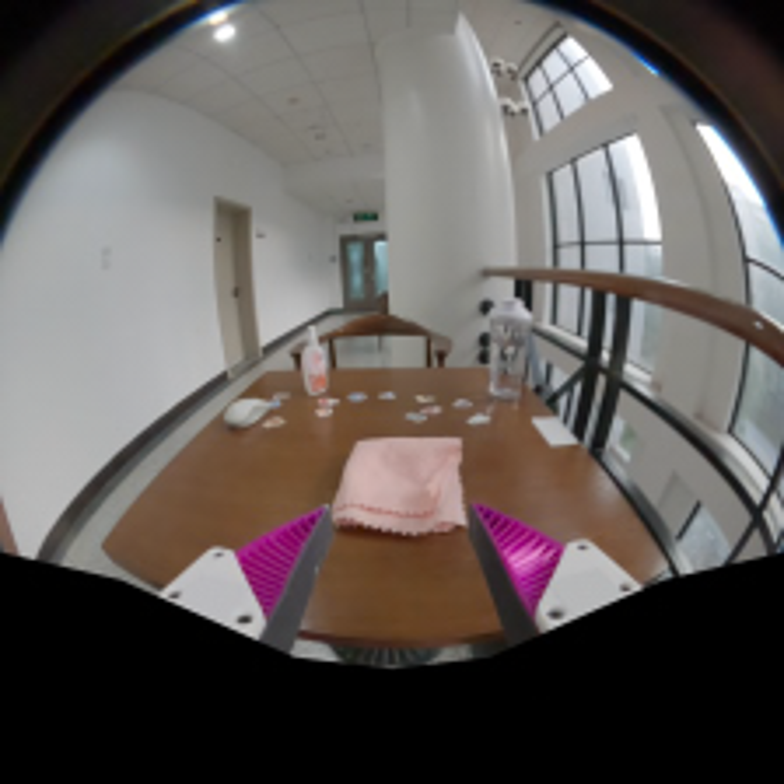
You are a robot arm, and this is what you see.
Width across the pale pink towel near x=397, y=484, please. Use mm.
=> approximately 144 mm
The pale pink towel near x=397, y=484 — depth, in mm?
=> approximately 367 mm
